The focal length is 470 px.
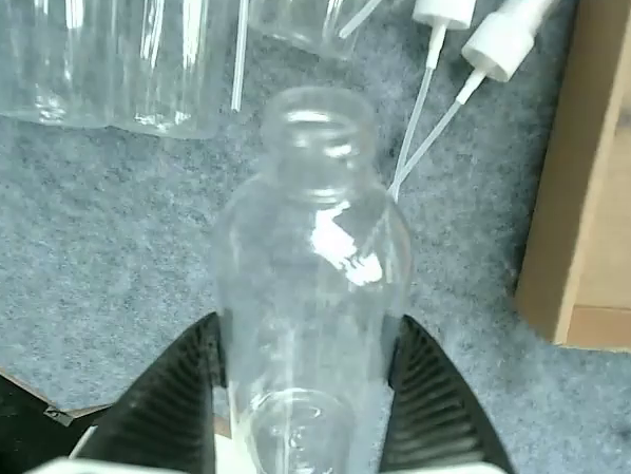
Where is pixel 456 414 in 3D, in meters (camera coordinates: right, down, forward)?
(0.028, 0.035, 0.094)

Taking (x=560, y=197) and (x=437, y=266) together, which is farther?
(x=437, y=266)

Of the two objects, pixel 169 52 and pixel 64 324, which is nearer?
pixel 169 52

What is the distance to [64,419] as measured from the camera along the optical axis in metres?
0.25

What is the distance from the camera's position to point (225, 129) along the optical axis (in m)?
0.21

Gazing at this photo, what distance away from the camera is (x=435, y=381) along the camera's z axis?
105 millimetres

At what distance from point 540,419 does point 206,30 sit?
25.4cm

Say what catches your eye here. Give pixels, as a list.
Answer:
- clear bottle [309, 241]

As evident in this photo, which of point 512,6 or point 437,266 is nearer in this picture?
point 512,6

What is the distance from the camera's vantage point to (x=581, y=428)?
0.26 metres

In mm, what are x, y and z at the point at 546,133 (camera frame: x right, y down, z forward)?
(103, -46, 212)

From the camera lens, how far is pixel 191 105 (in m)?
0.21

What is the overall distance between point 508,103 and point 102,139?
17.9 centimetres

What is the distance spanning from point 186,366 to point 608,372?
234 mm

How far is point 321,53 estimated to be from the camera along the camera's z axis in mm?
203

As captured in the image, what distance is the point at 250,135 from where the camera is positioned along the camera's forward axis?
0.21 m

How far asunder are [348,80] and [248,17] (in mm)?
49

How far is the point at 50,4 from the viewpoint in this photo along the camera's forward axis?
197mm
